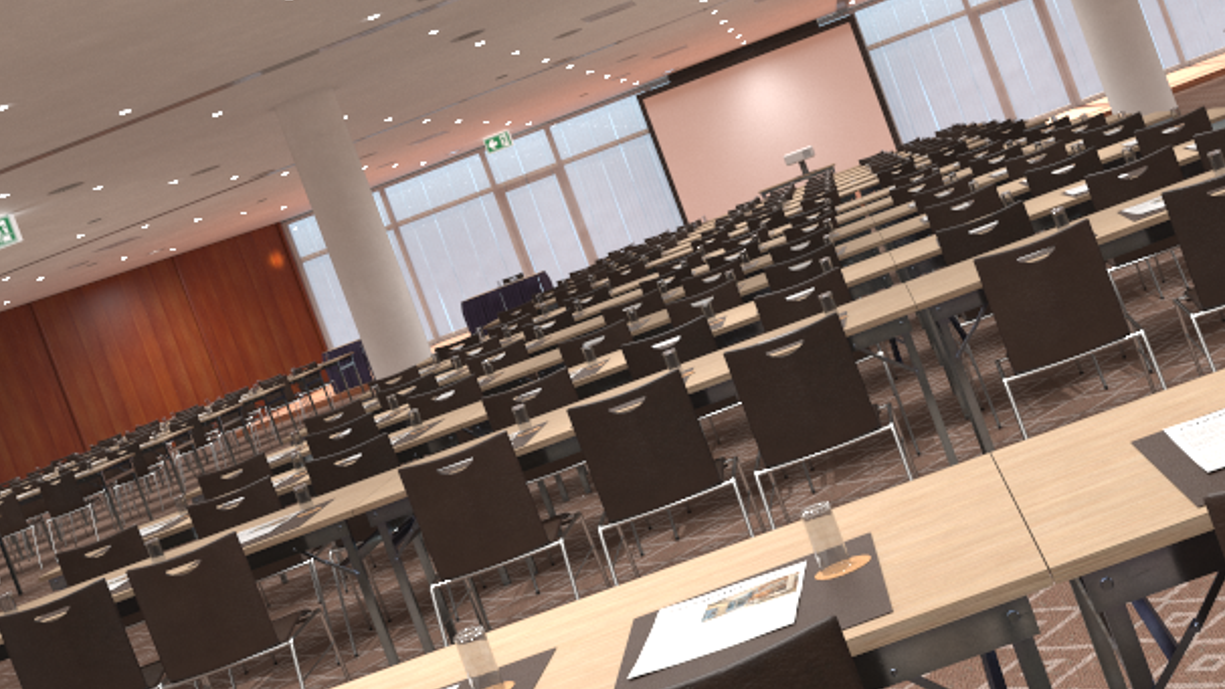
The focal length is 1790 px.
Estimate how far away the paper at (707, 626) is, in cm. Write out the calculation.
Edges: (630, 675), (806, 564)
Physical size ≈ 35.4 cm
Size in the image = √((806 - 630)² + (675 - 564)²) = 208 px
Depth = focal length × physical size / size in the image = 1790 × 35.4 / 208 = 304.6 cm
